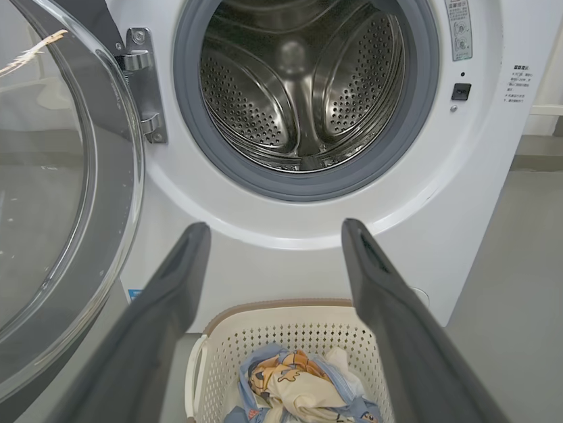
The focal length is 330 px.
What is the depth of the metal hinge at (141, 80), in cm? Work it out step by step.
Actual span ≈ 13.5 cm
Endpoints: (132, 27), (152, 143)
Apparent span = √((152 − 132)² + (143 − 27)²) = 118 px
Depth = focal length × actual span ÷ apparent span = 330 × 13.5 ÷ 118 = 37.8 cm
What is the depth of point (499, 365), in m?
0.558
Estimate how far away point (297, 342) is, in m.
0.531
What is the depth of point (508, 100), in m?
0.405
